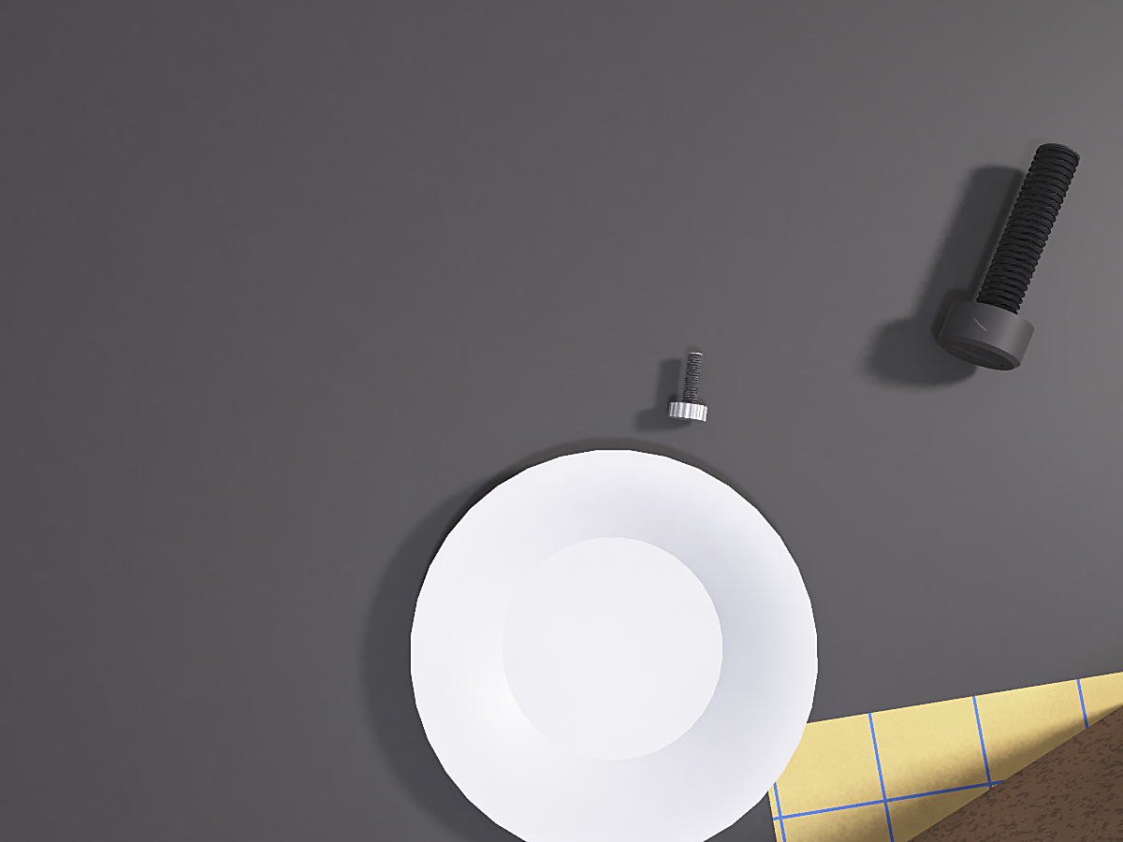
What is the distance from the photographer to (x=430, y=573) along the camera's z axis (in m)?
0.373

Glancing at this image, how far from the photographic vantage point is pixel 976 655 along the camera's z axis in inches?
15.16

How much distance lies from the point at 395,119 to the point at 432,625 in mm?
198

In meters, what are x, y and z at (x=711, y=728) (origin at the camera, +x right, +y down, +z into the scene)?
(0.056, 0.115, 0.378)

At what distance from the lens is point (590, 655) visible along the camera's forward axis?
383mm

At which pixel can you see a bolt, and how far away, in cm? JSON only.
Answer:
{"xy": [1011, 269], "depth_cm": 37.3}

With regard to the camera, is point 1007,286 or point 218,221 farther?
point 218,221

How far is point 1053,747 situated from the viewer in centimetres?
38.2

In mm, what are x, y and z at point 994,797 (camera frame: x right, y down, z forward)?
(161, 140, 374)

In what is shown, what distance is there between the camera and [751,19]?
0.400 m

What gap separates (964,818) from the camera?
14.69 inches

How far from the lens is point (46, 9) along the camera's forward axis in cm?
40.4

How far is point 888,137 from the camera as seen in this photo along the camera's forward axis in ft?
1.302

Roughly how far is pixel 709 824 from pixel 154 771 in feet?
0.693

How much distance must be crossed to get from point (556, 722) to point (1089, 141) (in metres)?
0.307

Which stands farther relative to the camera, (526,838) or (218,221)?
(218,221)

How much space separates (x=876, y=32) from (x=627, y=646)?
260 millimetres
